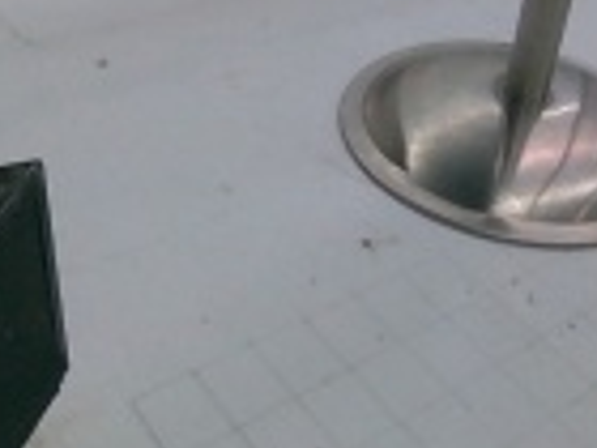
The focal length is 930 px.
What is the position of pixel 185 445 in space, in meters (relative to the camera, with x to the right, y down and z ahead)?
(-0.030, 0.059, 0.260)

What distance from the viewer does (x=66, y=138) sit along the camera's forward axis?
0.365 meters

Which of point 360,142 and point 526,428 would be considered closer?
point 526,428

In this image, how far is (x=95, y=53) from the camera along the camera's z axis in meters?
0.415

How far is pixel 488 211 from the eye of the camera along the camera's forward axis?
1.114ft

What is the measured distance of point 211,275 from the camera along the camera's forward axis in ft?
1.022

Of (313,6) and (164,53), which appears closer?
(164,53)

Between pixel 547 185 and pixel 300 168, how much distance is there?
96 millimetres

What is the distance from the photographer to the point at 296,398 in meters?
0.274

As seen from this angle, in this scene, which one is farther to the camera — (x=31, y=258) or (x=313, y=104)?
(x=313, y=104)

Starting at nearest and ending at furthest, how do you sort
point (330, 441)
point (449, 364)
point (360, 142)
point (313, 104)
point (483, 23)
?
point (330, 441) < point (449, 364) < point (360, 142) < point (313, 104) < point (483, 23)

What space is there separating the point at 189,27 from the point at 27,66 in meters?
0.077

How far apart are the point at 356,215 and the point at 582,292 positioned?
85 millimetres

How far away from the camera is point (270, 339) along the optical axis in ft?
0.954

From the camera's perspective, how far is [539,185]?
0.353 m

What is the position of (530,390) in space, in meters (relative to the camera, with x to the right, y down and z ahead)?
(0.071, 0.050, 0.280)

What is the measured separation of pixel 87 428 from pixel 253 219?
10.0cm

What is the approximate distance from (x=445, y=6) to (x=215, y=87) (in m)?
0.146

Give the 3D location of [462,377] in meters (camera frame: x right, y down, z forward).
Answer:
(0.051, 0.047, 0.283)

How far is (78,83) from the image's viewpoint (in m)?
0.396

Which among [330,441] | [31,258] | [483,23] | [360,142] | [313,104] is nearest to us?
[31,258]

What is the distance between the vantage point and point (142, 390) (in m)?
0.274

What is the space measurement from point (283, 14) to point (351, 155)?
0.393ft
